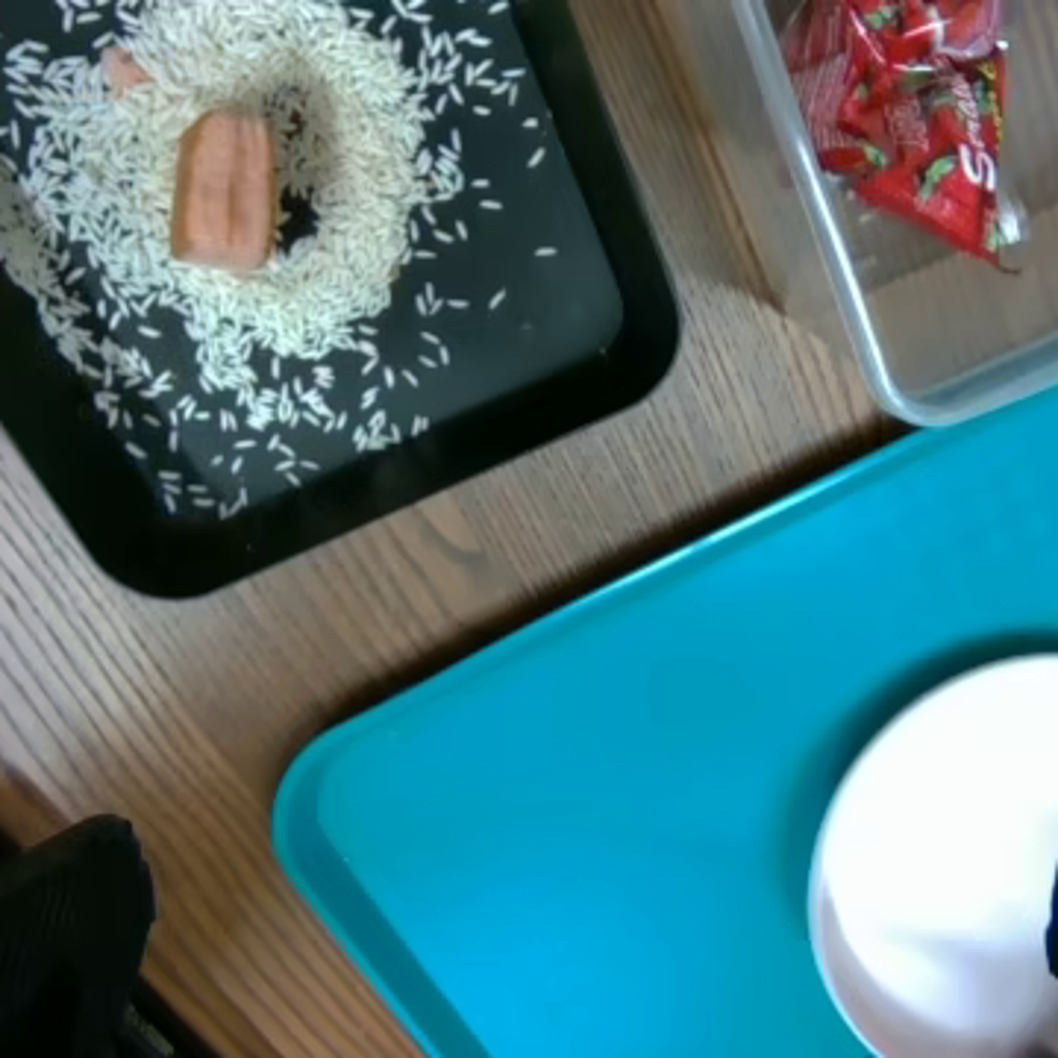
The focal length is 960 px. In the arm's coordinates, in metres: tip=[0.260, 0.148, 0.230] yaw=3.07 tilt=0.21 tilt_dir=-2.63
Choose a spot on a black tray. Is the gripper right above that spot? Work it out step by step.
Black tray: pixel (524, 392)
Spot straight below the gripper: (478, 396)
Offset right in the picture ≈ 0.015 m
Offset up in the picture ≈ 0.001 m
Picture right, in the arm's axes = (cos(yaw), sin(yaw)) = (cos(3.07), sin(3.07)) = (-0.997, 0.072)
Picture up, in the arm's axes = (-sin(yaw), cos(yaw)) = (-0.072, -0.997)
Move = offset right × picture right + offset up × picture up = 0.015 × (-0.997, 0.072) + 0.001 × (-0.072, -0.997) = (-0.015, 0.000) m
New position = tip + move = (0.260, 0.148) + (-0.015, 0.000) = (0.245, 0.148) m
Distance to move = √((-0.015)² + 0.000²) = 0.015 m
Lined up (within 0.02 m)? 0.015 < 0.02, so yes
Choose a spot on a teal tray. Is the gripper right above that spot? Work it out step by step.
Teal tray: pixel (545, 827)
Spot straight below the gripper: (478, 396)
Offset right in the picture ≈ 0.019 m
Offset up in the picture ≈ -0.173 m
Picture right, in the arm's axes = (cos(yaw), sin(yaw)) = (cos(3.07), sin(3.07)) = (-0.997, 0.072)
Picture up, in the arm's axes = (-sin(yaw), cos(yaw)) = (-0.072, -0.997)
Move = offset right × picture right + offset up × picture up = 0.019 × (-0.997, 0.072) + (-0.173) × (-0.072, -0.997) = (-0.006, 0.174) m
New position = tip + move = (0.260, 0.148) + (-0.006, 0.174) = (0.254, 0.322) m
Distance to move = √((-0.006)² + 0.174²) = 0.174 m
Lined up (within 0.02 m)? 0.174 ≥ 0.02, so no
